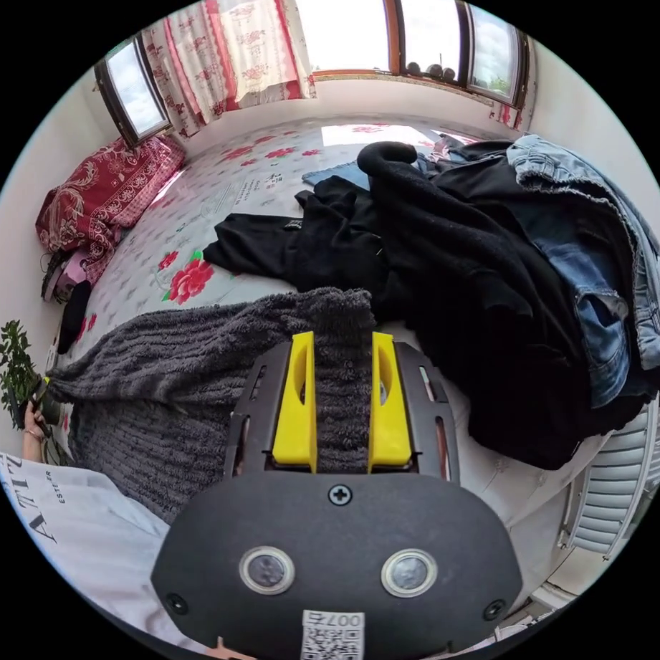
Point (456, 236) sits 0.238 metres from the camera.
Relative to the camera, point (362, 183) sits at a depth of 0.561 metres.
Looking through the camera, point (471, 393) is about 0.273 metres away.
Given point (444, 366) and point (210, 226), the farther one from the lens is point (210, 226).
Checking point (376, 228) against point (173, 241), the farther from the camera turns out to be point (173, 241).
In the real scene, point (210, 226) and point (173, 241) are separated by 0.180 metres, point to point.
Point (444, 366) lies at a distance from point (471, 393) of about 0.066 metres.
